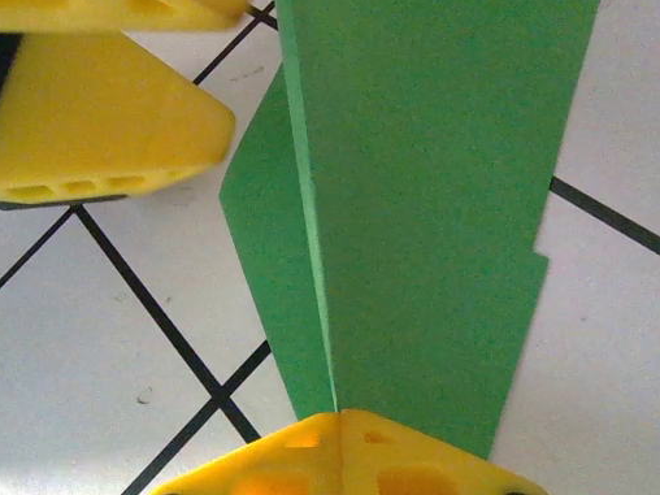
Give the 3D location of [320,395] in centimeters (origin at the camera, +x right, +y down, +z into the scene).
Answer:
(-0.3, 3.8, 13.0)

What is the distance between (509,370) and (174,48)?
0.574 feet

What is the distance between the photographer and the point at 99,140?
4.99 inches

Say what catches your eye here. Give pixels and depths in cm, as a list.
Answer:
- green paper [433,156]: 13.9 cm

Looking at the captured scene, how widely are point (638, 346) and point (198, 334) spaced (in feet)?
0.369

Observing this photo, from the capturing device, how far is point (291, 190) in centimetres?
15.7

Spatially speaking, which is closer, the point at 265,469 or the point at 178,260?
the point at 265,469

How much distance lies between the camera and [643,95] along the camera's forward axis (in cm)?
13.2

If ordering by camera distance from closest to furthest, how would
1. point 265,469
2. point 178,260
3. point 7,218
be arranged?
point 265,469 < point 178,260 < point 7,218

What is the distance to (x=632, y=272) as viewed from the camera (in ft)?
0.382

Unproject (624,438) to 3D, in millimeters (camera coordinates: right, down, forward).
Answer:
(61, 39, 105)

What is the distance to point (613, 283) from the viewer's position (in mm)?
117

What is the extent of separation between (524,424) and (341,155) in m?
0.082

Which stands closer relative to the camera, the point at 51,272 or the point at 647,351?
the point at 647,351

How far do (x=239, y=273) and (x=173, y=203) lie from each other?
40mm

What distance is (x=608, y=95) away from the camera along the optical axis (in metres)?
0.135

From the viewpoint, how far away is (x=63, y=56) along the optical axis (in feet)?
0.411

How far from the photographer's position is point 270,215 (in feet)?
0.514
